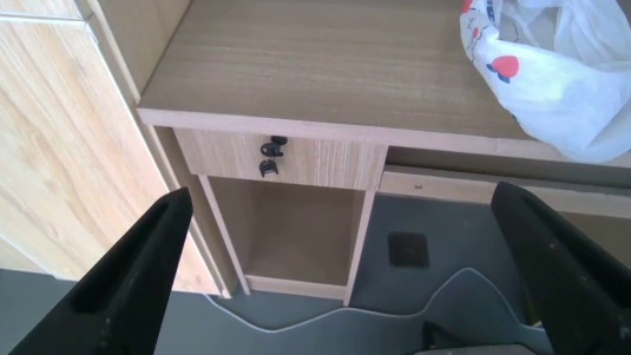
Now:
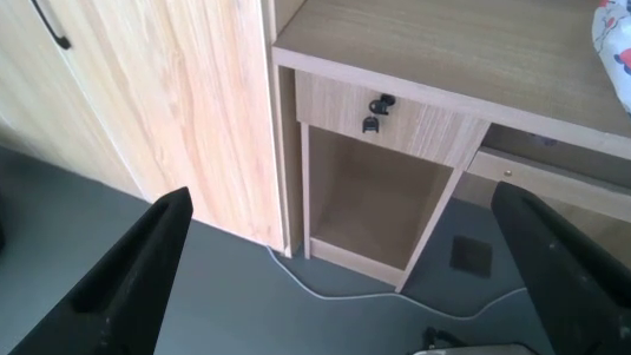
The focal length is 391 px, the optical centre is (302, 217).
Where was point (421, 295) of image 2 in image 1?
[370, 302]
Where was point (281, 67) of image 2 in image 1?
[156, 127]
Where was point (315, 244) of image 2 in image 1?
[252, 280]
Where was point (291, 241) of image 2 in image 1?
[226, 282]
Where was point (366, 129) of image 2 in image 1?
[264, 172]
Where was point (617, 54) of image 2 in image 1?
[489, 64]
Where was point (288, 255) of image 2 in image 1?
[227, 296]
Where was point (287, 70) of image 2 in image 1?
[163, 128]
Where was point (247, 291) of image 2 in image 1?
[191, 346]
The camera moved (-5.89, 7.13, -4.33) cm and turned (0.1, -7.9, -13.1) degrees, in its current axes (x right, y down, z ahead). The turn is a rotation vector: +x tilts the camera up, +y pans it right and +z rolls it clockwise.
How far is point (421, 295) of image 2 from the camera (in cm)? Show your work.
In image 1: (370, 302)
Lens distortion: small
Corrected for the turn = (370, 302) rotated by (-0.1, 7.9, 13.1) degrees = (405, 325)
Parallax in y = 325 - 295 = 30 px
Pixels from centre = 325 - 217 = 108 px
Depth = (focal length · move down - pixels from centre · move ahead) / parallax = (391 · 7.13 - 108 · (-4.33)) / 30 = (2787.83 - (-467.64)) / 30 = 3255.47 / 30 = 108.5 cm
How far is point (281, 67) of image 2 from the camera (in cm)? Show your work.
In image 1: (156, 127)
Lens distortion: small
Corrected for the turn = (156, 127) rotated by (-0.1, 7.9, 13.1) degrees = (237, 107)
Parallax in x = 237 - 281 = -44 px
Pixels from centre = 237 - 302 = -65 px
Depth = (focal length · move right - pixels from centre · move ahead) / parallax = (391 · (-5.89) - (-65) · (-4.33)) / (-44) = (-2302.99 - 281.45) / (-44) = -2584.44 / (-44) = 58.7 cm
